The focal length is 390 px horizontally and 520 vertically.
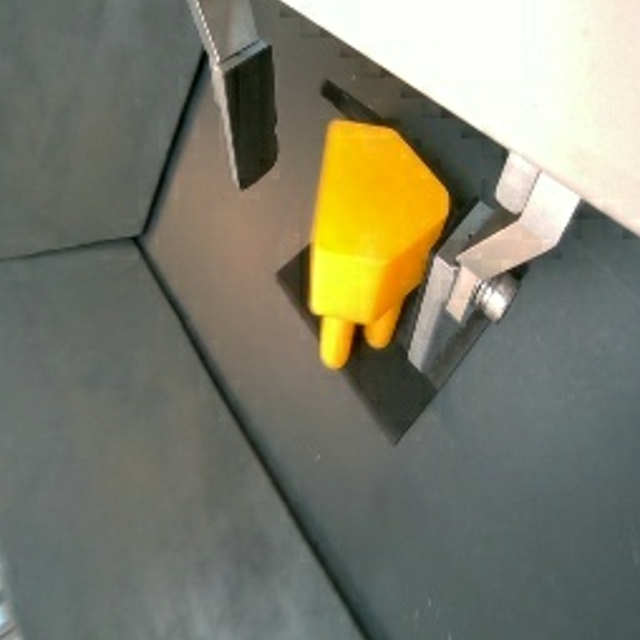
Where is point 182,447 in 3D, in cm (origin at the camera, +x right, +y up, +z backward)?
(-12.2, -8.5, -34.4)

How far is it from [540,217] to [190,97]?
0.349 m

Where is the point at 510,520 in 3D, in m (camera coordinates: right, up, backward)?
(0.118, -0.093, -0.244)

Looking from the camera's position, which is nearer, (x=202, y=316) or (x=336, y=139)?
(x=336, y=139)

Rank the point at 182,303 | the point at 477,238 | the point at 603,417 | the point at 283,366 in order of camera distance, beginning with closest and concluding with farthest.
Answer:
the point at 477,238 → the point at 603,417 → the point at 283,366 → the point at 182,303

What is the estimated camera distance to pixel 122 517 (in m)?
0.325

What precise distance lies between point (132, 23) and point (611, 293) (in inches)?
14.90

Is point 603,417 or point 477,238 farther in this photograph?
point 603,417

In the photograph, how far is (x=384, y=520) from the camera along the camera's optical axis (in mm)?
291

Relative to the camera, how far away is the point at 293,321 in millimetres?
320

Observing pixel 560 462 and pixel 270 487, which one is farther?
pixel 270 487

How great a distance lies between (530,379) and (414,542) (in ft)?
0.390

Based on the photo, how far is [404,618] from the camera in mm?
288

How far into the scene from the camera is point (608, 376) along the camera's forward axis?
0.212 metres

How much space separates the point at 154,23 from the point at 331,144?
23.6 centimetres

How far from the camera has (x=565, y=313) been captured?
0.721ft

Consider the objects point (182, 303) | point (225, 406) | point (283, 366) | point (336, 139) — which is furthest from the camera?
point (182, 303)

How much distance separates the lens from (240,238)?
13.49 inches

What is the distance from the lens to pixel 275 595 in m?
0.306

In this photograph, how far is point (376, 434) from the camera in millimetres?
288

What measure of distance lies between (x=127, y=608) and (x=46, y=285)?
0.259m

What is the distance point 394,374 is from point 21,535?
324 millimetres

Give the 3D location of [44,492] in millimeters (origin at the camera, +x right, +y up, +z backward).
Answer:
(-239, -112, -332)
